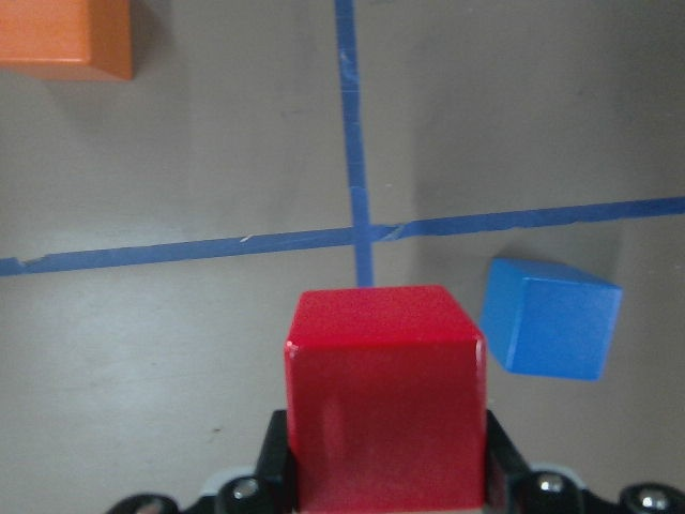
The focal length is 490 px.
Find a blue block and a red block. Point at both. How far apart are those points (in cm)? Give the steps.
Blue block: pixel (548, 318), depth ≈ 23.7 cm
Red block: pixel (386, 361), depth ≈ 12.1 cm
Gap in the image plane ≈ 8.7 cm
Depth gap = 23.7 − 12.1 = 11.6 cm
Straight-line distance = √(gap in the image plane² + depth gap²) = √(8.7² + 11.6²) = 14.5 cm
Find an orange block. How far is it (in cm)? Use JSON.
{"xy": [56, 40], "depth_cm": 20.8}
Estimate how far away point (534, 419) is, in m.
0.30
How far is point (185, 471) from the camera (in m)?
0.30
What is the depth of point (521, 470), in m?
0.12
